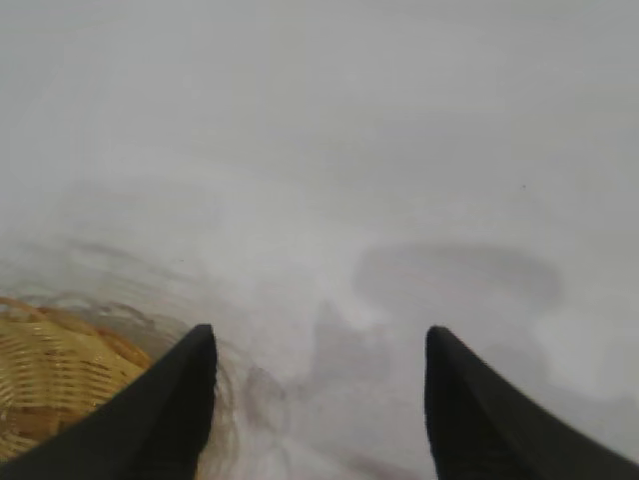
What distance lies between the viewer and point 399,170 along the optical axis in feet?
0.845

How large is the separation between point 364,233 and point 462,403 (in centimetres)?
15.7

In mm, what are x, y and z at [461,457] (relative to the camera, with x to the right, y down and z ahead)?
(26, 43, 97)

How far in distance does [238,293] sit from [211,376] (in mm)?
141

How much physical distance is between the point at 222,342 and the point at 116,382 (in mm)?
50

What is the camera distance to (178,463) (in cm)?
9.1

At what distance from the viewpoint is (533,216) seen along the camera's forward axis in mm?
239

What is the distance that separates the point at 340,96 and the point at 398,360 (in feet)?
0.459

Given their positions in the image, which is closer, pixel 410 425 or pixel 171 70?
pixel 410 425

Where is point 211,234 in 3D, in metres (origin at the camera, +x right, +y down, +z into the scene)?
(-0.057, 0.003, 0.264)

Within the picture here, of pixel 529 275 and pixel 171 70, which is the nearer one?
pixel 529 275

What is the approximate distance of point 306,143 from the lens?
0.271m

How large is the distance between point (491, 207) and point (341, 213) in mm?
72

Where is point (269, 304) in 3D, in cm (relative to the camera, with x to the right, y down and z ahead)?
(-2.6, 3.6, 24.8)

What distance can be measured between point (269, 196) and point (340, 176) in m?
0.039

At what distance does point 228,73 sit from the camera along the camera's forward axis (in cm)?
29.2

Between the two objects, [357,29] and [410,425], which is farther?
[357,29]

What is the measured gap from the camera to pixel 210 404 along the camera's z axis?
4.45 inches

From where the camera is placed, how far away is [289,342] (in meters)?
0.241

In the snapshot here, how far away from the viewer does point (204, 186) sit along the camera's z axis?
27.2 cm

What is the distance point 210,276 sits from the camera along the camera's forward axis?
0.845 ft
